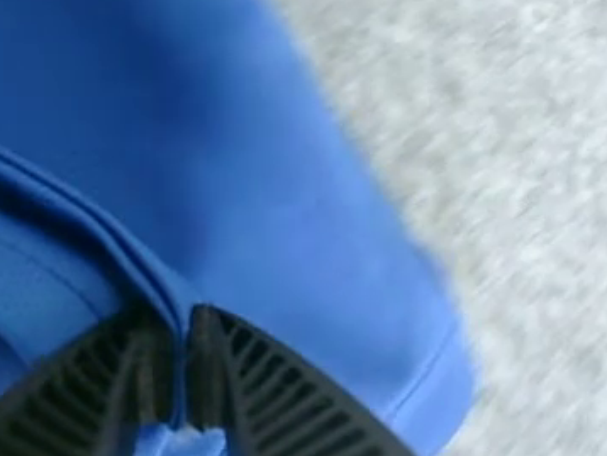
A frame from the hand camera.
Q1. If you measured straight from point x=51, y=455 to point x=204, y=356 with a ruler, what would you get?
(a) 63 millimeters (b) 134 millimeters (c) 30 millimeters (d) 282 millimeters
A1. (c)

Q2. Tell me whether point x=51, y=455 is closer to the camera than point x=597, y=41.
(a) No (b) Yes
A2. (b)

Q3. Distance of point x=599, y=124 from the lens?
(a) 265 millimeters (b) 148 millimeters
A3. (a)

